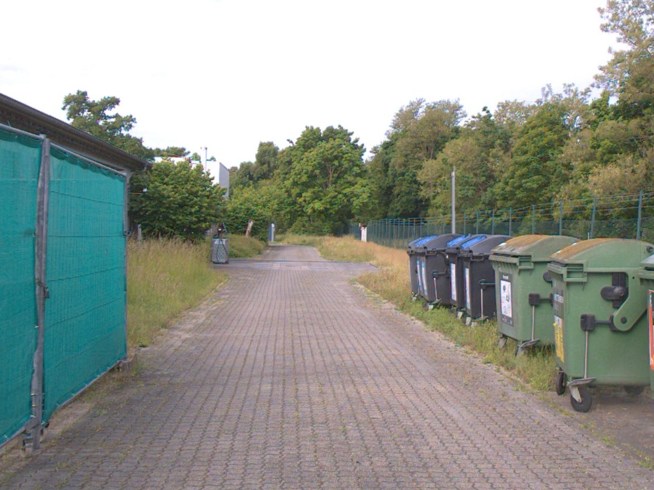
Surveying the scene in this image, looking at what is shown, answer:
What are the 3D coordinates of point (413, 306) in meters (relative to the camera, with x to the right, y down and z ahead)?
(1.75, 1.19, 18.20)

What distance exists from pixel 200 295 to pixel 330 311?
398 cm

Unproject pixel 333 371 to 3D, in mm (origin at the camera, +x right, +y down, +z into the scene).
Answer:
(79, 1279, 9659)

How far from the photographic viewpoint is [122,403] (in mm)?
7905

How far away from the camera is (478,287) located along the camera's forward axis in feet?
44.0

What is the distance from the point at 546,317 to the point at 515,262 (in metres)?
0.71

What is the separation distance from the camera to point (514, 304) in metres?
10.5

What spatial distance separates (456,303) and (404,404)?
7.97 m

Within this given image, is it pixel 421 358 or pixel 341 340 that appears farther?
pixel 341 340

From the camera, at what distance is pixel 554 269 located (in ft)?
28.2

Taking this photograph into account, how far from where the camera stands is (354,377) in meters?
9.25

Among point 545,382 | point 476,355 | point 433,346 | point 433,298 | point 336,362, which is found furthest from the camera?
point 433,298

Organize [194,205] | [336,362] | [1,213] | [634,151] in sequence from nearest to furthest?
1. [1,213]
2. [336,362]
3. [194,205]
4. [634,151]

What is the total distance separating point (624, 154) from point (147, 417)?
44500mm

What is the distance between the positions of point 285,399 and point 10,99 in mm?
13911

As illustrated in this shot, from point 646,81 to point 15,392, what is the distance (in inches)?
2048

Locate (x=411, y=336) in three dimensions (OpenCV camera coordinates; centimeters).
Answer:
(129, 132, 1366)

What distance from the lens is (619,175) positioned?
45172 mm

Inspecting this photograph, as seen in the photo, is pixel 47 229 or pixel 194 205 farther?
pixel 194 205

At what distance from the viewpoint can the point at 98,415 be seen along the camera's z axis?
731 centimetres

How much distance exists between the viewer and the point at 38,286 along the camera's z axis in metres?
6.16

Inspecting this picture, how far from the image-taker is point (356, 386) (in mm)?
8750

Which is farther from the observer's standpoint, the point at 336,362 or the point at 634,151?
the point at 634,151
